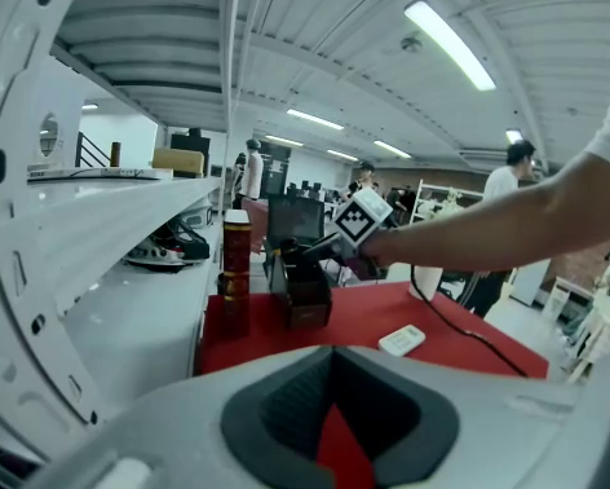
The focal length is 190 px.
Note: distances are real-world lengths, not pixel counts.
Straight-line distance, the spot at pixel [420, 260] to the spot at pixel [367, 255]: 9.4 cm.
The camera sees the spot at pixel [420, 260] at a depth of 28.8 cm.
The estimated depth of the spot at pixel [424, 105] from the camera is 251.5 cm.
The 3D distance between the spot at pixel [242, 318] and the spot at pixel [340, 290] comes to 34.8 cm.
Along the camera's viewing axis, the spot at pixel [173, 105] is 91.2 cm out.
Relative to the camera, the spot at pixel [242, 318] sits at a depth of 35.0 cm.
